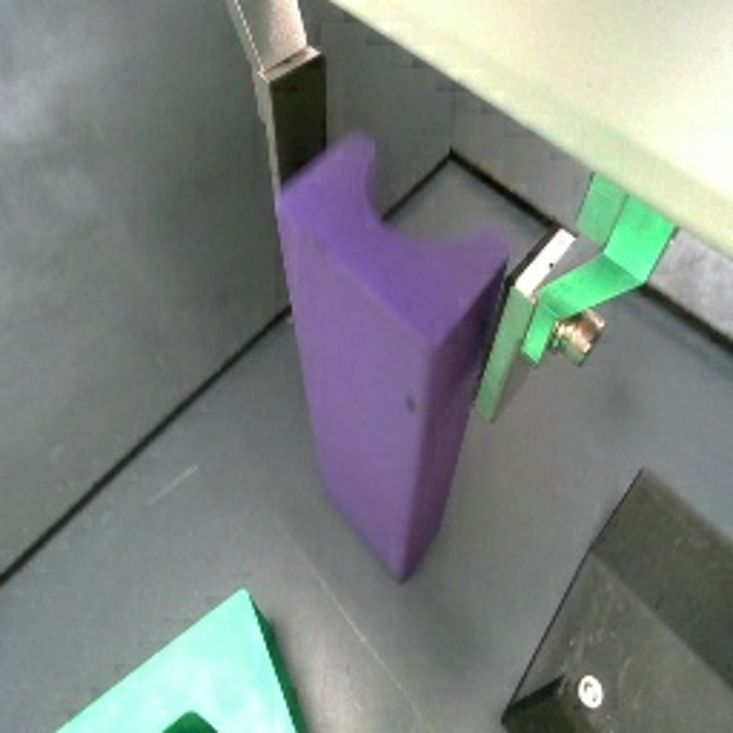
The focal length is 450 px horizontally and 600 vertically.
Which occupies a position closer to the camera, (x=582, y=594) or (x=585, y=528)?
(x=582, y=594)

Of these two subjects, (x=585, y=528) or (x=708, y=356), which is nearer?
(x=585, y=528)

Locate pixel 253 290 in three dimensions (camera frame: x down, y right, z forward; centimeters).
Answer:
(-3.8, -6.7, 28.6)

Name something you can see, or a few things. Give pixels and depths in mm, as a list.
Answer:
- green board (187, 682): 164 mm
- fixture (645, 617): 209 mm

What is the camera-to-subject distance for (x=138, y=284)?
25.3 centimetres

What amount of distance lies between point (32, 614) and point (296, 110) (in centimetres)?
22.6

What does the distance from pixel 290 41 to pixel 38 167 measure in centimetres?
15.9

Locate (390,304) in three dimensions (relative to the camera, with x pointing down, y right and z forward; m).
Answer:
(-0.012, 0.008, 0.110)

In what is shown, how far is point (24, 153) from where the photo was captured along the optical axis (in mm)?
224

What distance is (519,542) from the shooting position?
0.233 metres

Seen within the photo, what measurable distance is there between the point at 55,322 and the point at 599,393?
1.016 feet

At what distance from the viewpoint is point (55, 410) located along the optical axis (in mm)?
235

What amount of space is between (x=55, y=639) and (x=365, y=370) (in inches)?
7.88

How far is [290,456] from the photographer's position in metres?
0.259

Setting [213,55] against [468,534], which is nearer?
[468,534]

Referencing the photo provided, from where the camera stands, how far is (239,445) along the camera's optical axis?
26.3 cm

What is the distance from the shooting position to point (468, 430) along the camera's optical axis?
0.263 metres

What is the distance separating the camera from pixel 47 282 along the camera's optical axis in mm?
231
